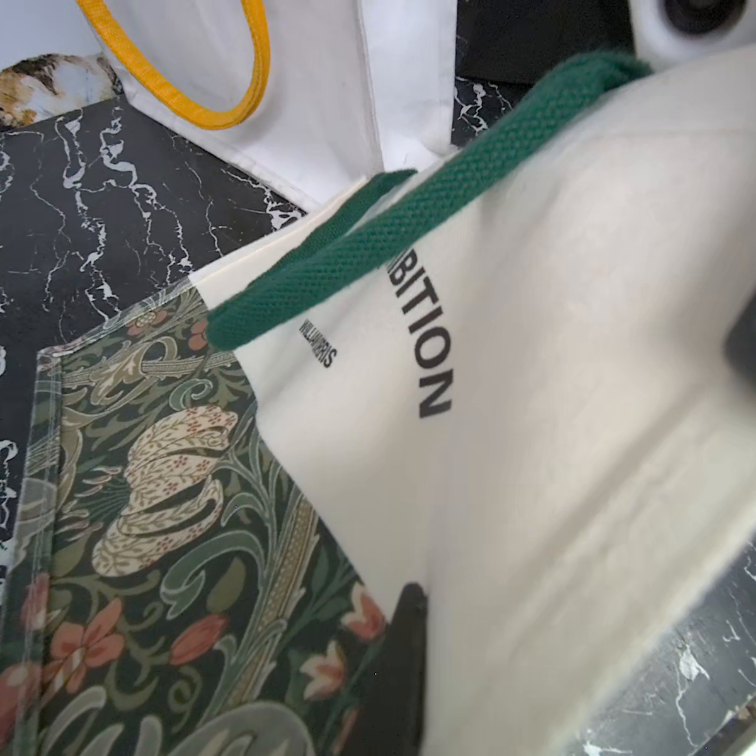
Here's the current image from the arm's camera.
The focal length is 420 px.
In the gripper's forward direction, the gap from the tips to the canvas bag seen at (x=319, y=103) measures 292 millimetres.
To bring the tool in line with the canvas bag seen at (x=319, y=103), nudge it left.
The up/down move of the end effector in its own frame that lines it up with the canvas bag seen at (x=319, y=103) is 110 millimetres up.
